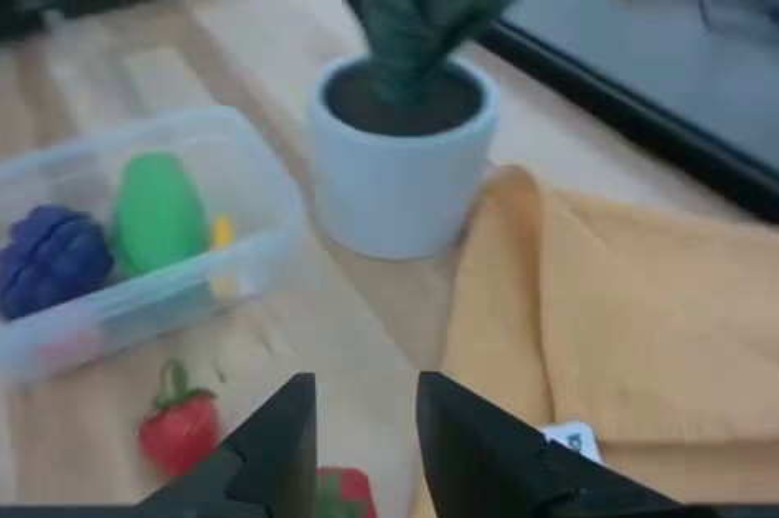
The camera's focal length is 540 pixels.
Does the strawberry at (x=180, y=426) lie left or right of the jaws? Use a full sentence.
In this image, the strawberry at (x=180, y=426) sits on the gripper's left.

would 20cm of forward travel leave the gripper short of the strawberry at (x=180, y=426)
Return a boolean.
False

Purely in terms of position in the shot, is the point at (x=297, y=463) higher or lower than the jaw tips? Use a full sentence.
The point at (x=297, y=463) is lower in the shot.

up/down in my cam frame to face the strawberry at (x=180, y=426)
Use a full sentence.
In the wrist camera image, pointing straight at the strawberry at (x=180, y=426) requires the gripper to move down.

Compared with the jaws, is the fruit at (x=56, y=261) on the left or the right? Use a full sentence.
The fruit at (x=56, y=261) is positioned to the gripper's left.

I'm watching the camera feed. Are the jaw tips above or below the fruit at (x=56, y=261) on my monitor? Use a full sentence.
In the picture, the jaw tips are below the fruit at (x=56, y=261).

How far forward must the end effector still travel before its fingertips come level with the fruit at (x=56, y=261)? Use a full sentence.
In the gripper's forward direction, the gap from the tips to the fruit at (x=56, y=261) measures 14.3cm.

